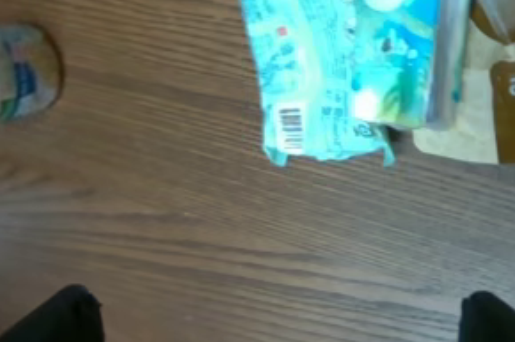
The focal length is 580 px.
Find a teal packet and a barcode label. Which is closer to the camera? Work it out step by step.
Teal packet: pixel (301, 6), depth ≈ 29.3 cm
Barcode label: pixel (288, 112), depth ≈ 32.3 cm
Comparison: 29.3 < 32.3
Answer: teal packet
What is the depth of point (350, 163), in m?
0.34
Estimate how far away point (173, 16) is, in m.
0.37
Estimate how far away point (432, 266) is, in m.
0.33
